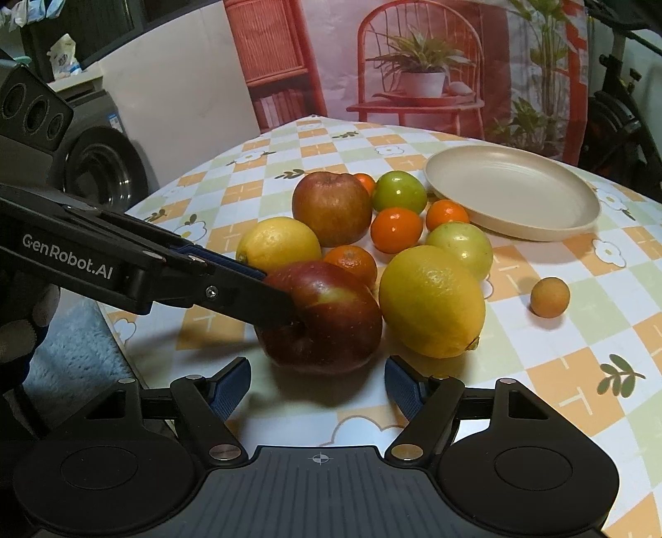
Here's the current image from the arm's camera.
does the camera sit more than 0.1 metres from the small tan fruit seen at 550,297 yes
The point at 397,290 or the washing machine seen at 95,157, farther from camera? the washing machine seen at 95,157
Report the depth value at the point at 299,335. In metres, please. approximately 0.140 metres
